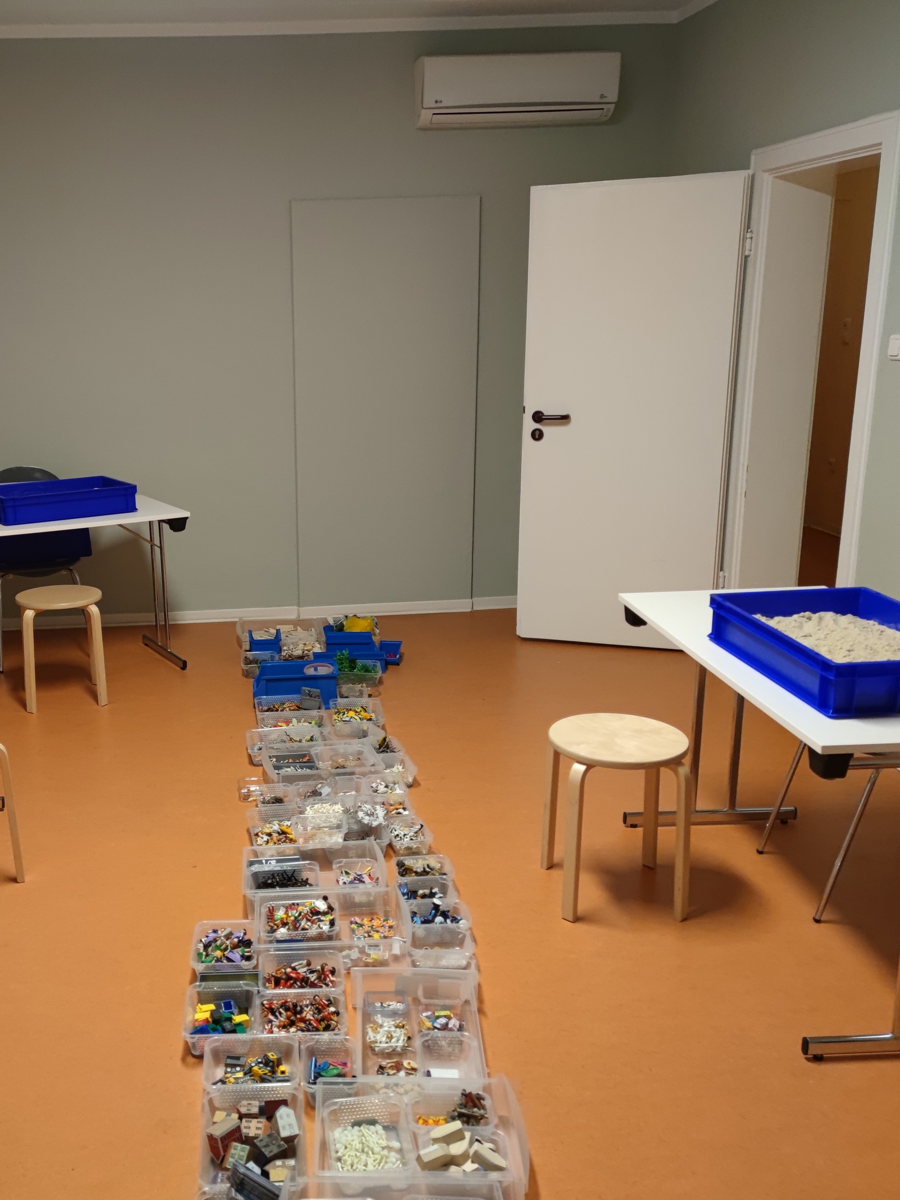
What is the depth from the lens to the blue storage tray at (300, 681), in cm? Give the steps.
Edges: (255, 676), (337, 684)
Actual span across the view ~ 34.4 cm
Span in pixels = sqrt((337 - 255)**2 + (684 - 676)**2) = 82 px
Focal length ~ 1110 px
Distance = focal length * actual span / span in pixels = 1110 * 34.4 / 82 = 465.7 cm
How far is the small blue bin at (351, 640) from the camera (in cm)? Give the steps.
Edges: (324, 638), (377, 646)
Actual span across the view ~ 24.3 cm
Span in pixels = sqrt((377 - 324)**2 + (646 - 638)**2) = 54 px
Distance = focal length * actual span / span in pixels = 1110 * 24.3 / 54 = 499.5 cm
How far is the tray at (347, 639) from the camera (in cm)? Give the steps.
Edges: (325, 638), (376, 645)
Actual span across the view ~ 24.0 cm
Span in pixels = sqrt((376 - 325)**2 + (645 - 638)**2) = 51 px
Distance = focal length * actual span / span in pixels = 1110 * 24.0 / 51 = 522.4 cm
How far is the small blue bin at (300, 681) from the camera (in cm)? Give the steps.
Edges: (253, 680), (337, 682)
Actual span across the view ~ 35.0 cm
Span in pixels = sqrt((337 - 253)**2 + (682 - 680)**2) = 84 px
Distance = focal length * actual span / span in pixels = 1110 * 35.0 / 84 = 462.5 cm
